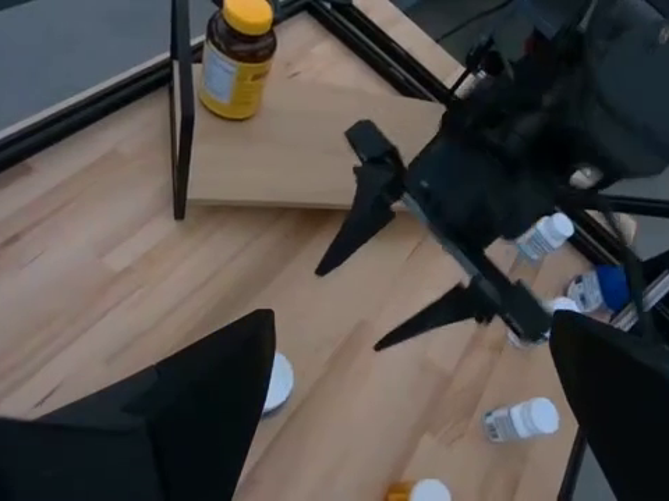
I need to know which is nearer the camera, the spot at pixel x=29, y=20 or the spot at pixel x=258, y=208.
the spot at pixel x=258, y=208
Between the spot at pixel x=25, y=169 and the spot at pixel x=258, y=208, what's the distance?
24.0 cm
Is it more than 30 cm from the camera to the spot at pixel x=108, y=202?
yes
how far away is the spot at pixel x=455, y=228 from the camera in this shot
27.7 cm
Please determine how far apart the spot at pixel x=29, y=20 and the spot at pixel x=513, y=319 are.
185.9 cm
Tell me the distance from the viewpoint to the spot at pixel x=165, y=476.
6.3 cm
